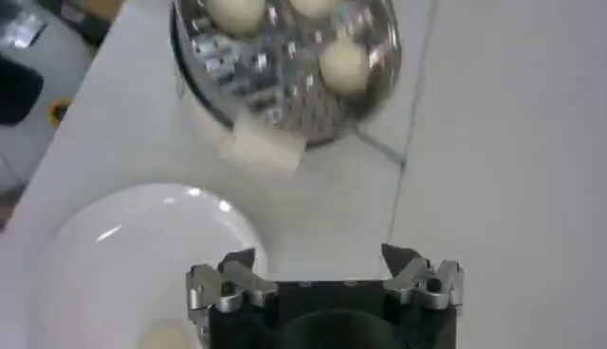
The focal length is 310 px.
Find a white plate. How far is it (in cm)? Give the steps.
Position in the image: (158, 228)
Endpoints: (149, 185), (149, 326)
Size in pixels = 326 - 185 = 141 px
True size ~ 20.4 cm
Distance = focal length * true size / size in pixels = 310 * 20.4 / 141 = 44.9 cm
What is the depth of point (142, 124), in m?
0.485
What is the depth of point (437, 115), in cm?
65.6
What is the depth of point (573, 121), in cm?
40.9
